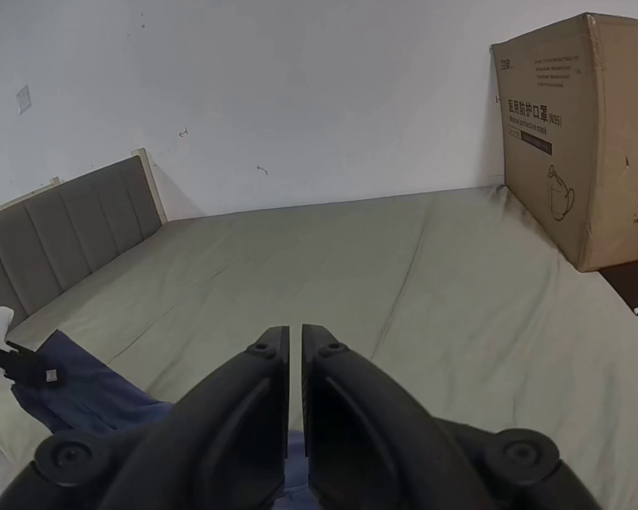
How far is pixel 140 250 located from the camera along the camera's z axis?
110.4 cm

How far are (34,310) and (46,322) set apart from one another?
149 millimetres

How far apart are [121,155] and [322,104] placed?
105.7 centimetres

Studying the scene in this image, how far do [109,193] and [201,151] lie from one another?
435mm

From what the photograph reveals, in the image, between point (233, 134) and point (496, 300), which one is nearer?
point (496, 300)

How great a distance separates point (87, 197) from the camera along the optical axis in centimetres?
96.0

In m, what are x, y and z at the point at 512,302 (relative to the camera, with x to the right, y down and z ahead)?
(0.352, 0.098, 0.504)

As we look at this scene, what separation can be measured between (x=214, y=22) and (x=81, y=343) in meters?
1.19

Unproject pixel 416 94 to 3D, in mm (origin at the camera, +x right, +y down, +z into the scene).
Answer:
(347, -535, 941)

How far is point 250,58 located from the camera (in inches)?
38.59

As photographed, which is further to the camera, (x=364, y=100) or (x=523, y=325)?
(x=364, y=100)

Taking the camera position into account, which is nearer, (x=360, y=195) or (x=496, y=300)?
(x=496, y=300)

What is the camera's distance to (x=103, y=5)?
0.92m

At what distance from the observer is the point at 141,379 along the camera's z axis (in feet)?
1.61

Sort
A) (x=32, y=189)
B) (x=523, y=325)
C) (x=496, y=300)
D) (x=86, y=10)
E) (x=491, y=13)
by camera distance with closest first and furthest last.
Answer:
(x=523, y=325) → (x=496, y=300) → (x=491, y=13) → (x=86, y=10) → (x=32, y=189)

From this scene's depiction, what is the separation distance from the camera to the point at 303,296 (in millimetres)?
665

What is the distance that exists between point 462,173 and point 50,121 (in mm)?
2243

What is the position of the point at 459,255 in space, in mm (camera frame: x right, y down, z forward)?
(323, 9, 679)

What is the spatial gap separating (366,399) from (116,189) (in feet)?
4.50

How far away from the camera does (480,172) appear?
40.29 inches

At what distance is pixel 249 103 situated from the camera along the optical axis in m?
1.07

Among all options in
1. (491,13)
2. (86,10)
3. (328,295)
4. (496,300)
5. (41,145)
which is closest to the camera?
(496,300)

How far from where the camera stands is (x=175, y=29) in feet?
3.13
